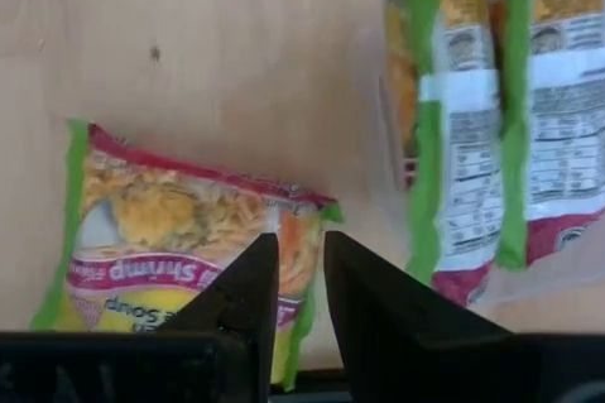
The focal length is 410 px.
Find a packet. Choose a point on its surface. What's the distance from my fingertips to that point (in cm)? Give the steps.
Where the fingertips would meet: pixel (298, 248), depth ≈ 10.9 cm
Packet: pixel (438, 25), depth ≈ 11.3 cm
Forward = object depth - fingertip depth = 11.3 - 10.9 = 0.4 cm
Right of the fingertips ≈ 4.0 cm
Down from the fingertips ≈ -6.1 cm
Total distance = √(forward² + right² + down²) = √(0.4² + 4.0² + (-6.1)²) = 7.3 cm
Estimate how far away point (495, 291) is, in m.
0.248
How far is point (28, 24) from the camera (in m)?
0.210
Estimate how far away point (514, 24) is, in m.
0.139
